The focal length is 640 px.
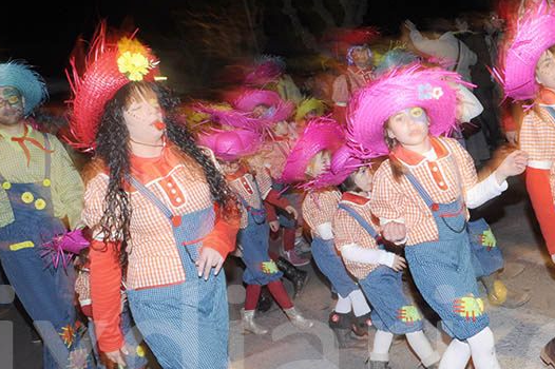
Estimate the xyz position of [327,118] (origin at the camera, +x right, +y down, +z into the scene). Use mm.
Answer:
(370, -484, 4708)

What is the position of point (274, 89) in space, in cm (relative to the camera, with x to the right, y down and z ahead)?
(-3, -126, 854)

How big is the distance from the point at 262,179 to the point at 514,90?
292 cm

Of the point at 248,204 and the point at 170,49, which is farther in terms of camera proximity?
the point at 170,49

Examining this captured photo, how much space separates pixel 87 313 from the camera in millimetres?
4450

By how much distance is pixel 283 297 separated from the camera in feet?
18.4

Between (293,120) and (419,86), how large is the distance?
3.87m

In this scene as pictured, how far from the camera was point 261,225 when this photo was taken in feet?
18.4

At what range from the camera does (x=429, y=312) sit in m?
5.03

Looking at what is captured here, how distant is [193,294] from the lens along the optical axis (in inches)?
116

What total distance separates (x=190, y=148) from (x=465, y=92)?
8.22 ft

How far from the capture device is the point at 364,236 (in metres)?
4.12

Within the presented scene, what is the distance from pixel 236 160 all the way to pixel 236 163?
3 cm

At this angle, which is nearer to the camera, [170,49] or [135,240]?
[135,240]

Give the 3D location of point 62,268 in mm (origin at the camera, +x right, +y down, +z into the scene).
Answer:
(-1514, 593, 4695)

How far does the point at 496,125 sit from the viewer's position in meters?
9.62

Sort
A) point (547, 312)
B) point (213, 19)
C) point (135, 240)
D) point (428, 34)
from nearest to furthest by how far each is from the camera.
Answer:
point (135, 240)
point (547, 312)
point (428, 34)
point (213, 19)

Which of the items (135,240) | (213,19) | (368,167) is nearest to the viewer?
(135,240)

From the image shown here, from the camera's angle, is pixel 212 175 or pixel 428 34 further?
pixel 428 34

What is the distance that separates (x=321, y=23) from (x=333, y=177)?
58.6 ft

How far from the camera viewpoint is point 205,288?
2.99 meters

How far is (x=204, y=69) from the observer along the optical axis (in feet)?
76.2

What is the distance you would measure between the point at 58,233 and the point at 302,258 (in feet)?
11.8
